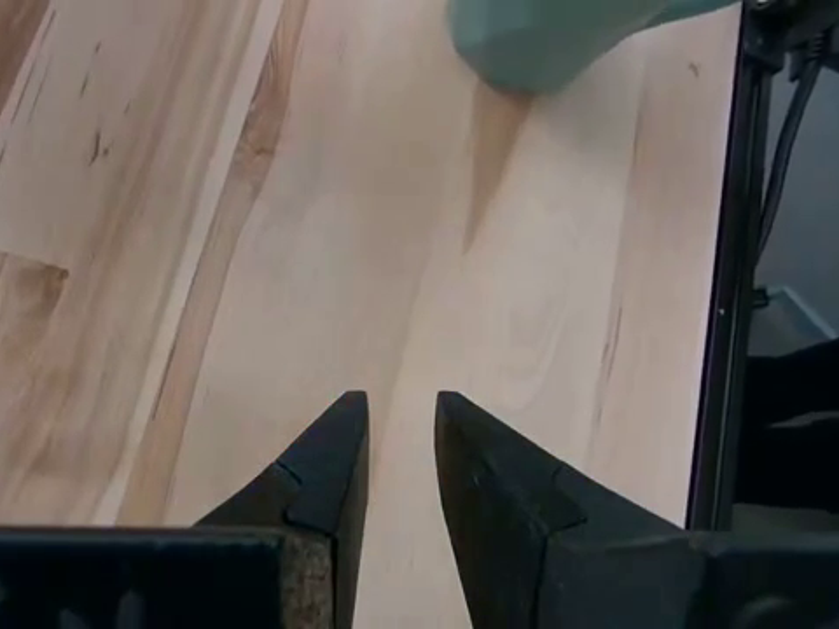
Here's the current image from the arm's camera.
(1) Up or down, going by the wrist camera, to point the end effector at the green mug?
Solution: Up, toward the green mug.
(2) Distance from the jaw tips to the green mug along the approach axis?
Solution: Close to 15.6 cm.
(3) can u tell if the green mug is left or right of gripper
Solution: Going by the photo, right.
